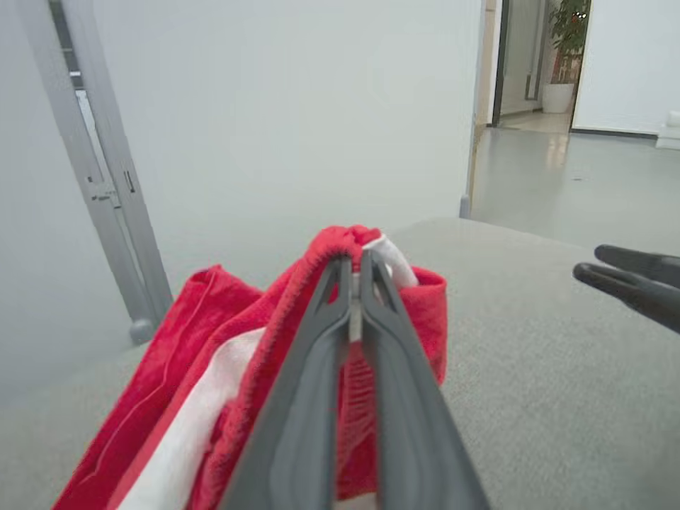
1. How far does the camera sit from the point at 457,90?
about 0.990 m
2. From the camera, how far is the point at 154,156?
about 0.561 m
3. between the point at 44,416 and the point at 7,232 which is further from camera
the point at 7,232
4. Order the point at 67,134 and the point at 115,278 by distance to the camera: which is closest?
the point at 67,134
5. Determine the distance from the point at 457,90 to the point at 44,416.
about 1.107 m
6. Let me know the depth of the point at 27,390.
about 0.540 m
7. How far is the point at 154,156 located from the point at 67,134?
about 0.117 m
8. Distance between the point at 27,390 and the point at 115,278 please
about 0.216 m
